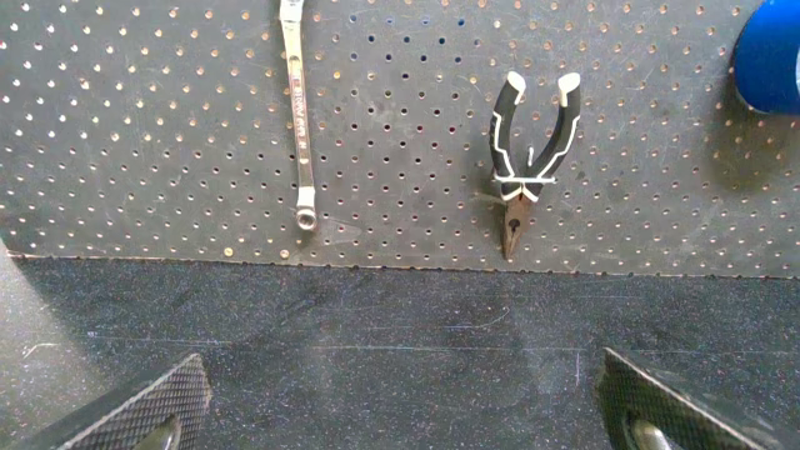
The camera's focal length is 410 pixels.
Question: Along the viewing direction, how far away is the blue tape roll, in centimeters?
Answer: 28.3 cm.

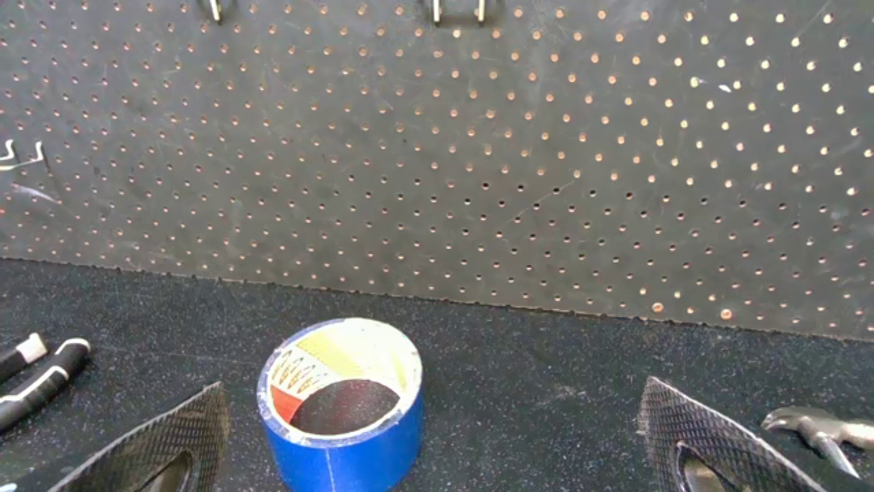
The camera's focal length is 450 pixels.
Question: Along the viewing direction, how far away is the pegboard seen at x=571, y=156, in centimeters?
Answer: 31.4 cm.

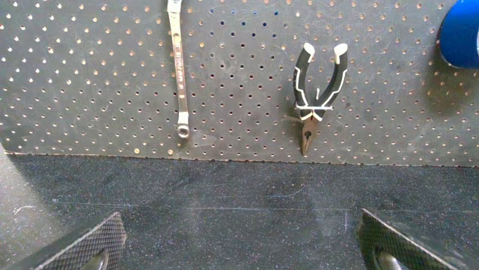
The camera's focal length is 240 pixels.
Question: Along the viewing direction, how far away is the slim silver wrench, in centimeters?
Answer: 34.2 cm.

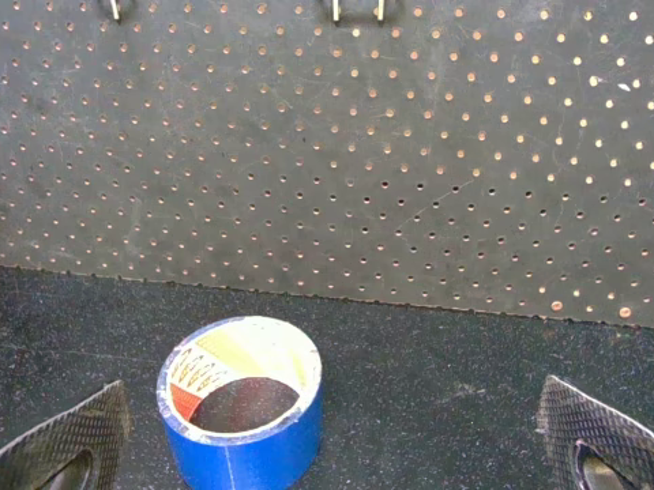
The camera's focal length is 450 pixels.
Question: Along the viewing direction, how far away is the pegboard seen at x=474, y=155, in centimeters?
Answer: 31.4 cm.

